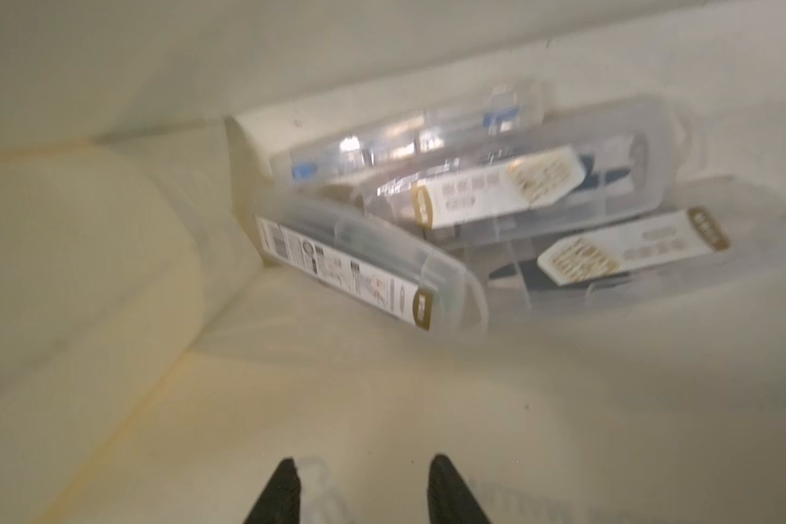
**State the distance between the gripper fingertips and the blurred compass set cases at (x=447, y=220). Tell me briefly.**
The blurred compass set cases at (x=447, y=220) is located 0.115 m from the end effector's fingertips.

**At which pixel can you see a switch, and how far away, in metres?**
I can't see the switch here.

